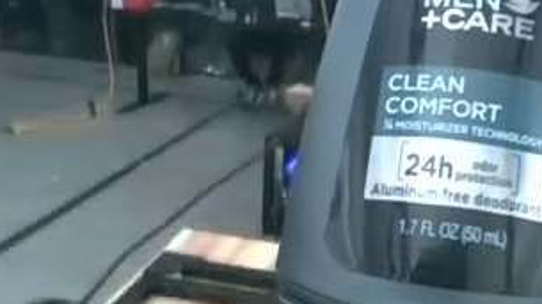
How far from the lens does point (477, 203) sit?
7.3 centimetres

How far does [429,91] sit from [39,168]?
3.683m

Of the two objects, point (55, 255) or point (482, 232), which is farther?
point (55, 255)

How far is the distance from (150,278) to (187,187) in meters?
2.570

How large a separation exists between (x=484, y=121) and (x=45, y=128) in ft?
14.452

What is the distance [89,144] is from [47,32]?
6.068 ft

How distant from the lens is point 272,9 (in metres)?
4.328

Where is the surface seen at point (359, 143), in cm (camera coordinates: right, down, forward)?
(1.3, -0.1, 8.0)

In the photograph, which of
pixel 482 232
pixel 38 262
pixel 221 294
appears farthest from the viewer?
pixel 38 262

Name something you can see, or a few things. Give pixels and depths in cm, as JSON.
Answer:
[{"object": "grey Dove deodorant", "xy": [438, 189], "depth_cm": 7.4}]

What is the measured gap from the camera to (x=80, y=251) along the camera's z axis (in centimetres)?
263.5

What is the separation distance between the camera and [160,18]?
16.154 ft

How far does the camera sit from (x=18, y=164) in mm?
3570

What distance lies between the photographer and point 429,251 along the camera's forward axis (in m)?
0.073

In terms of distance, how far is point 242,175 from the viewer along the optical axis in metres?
3.535

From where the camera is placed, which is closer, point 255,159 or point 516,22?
point 516,22

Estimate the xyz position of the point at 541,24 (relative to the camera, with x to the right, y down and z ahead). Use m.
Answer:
(0.037, -0.018, 0.077)

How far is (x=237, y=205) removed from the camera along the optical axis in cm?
309.3
